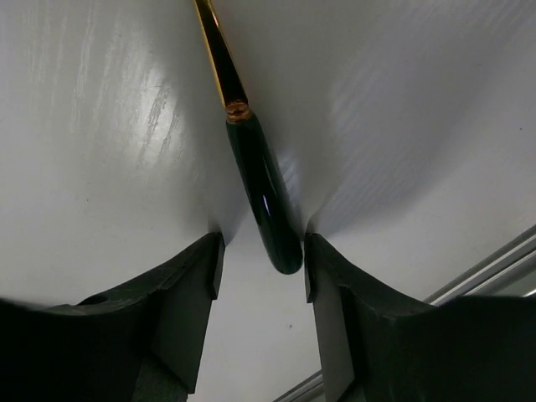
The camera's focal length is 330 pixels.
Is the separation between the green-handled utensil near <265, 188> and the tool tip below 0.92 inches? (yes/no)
No
